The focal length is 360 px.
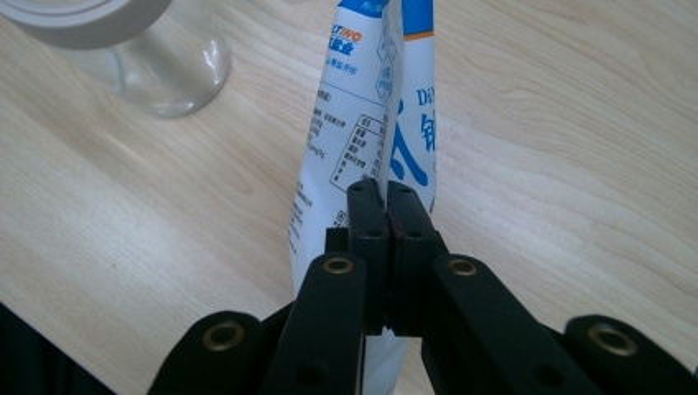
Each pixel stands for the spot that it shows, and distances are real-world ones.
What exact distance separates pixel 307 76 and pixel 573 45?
0.602 feet

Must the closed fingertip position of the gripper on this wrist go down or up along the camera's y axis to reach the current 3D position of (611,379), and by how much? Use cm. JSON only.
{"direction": "down", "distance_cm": 1.9}

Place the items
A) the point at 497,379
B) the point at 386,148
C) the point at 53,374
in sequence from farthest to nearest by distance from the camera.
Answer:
1. the point at 53,374
2. the point at 386,148
3. the point at 497,379

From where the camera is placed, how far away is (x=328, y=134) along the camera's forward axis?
0.127 meters

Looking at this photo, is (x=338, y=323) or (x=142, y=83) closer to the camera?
(x=338, y=323)

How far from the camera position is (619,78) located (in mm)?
240

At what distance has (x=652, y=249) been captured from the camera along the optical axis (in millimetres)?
220

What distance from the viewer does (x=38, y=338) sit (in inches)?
10.10

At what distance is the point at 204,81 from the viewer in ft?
0.754

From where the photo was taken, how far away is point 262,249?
0.701 ft

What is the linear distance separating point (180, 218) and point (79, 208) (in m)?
0.062

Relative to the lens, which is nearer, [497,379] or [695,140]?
[497,379]

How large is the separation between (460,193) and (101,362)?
0.760ft

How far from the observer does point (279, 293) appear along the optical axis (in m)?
0.209

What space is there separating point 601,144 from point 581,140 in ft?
0.043

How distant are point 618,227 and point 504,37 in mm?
144

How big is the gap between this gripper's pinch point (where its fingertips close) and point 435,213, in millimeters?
117

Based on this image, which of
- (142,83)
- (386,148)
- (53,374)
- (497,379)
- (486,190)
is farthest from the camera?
(53,374)

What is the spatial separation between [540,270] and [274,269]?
0.161 metres

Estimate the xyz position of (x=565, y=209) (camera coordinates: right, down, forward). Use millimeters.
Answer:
(136, 8, 223)

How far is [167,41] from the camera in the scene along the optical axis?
0.583 feet

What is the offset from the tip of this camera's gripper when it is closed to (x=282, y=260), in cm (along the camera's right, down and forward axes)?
(-4.8, 3.1, 10.0)

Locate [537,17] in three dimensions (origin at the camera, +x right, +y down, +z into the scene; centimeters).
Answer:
(13.1, -12.5, 24.6)

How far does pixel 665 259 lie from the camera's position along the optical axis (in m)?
0.219

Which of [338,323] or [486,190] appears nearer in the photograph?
[338,323]

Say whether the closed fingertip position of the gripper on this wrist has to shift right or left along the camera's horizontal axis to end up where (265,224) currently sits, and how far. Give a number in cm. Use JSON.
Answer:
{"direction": "left", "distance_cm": 5.9}

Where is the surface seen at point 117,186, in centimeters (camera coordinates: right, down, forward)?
(-14.2, -0.6, 21.8)
